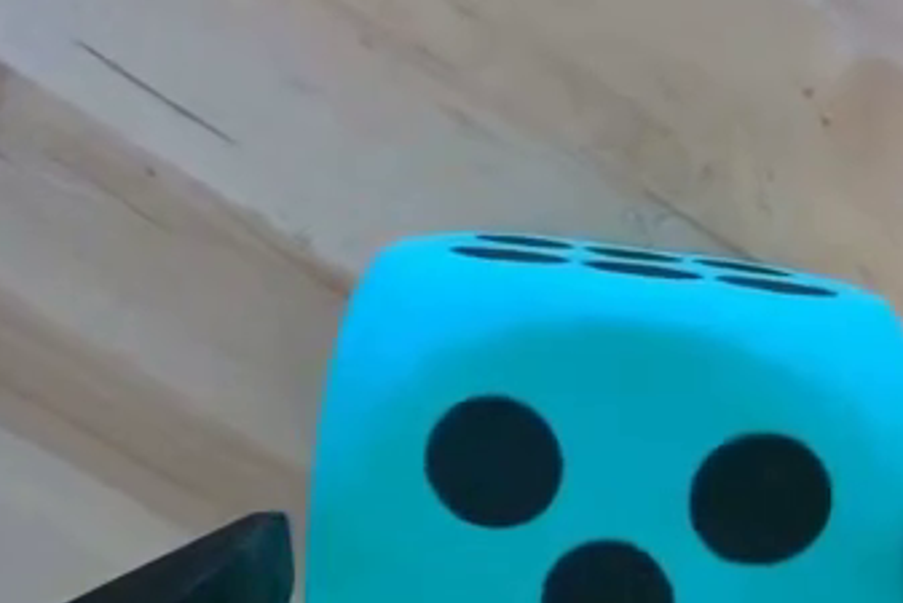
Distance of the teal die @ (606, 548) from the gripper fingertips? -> 0.004 m
